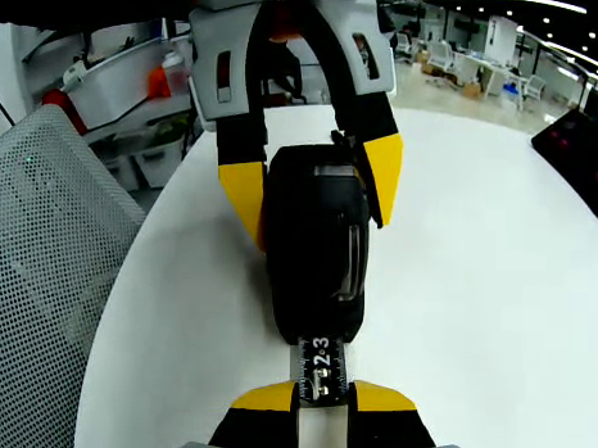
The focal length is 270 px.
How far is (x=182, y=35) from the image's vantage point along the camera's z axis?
816 millimetres

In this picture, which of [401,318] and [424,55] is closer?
[401,318]

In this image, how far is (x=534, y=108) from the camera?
2.79m

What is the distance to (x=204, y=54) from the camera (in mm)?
103

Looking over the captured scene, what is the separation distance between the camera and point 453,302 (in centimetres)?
14.8

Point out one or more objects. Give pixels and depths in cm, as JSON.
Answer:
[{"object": "black tape measure", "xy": [317, 243], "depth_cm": 11.1}]

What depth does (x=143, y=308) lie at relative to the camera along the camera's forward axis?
0.525 feet

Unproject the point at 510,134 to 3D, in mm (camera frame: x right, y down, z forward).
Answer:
(359, -168, 349)

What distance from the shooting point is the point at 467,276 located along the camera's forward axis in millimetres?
160

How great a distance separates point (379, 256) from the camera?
0.592ft

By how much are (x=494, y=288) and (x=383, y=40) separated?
0.561 feet

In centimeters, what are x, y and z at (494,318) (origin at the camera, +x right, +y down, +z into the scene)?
(12.6, 5.9, 13.4)

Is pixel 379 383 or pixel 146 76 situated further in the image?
pixel 146 76

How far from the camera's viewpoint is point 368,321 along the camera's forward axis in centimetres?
14.6

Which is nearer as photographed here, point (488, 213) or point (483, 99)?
point (488, 213)

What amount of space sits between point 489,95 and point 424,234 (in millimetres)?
4256

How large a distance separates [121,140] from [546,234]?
1.85 meters

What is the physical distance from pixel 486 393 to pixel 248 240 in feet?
0.62
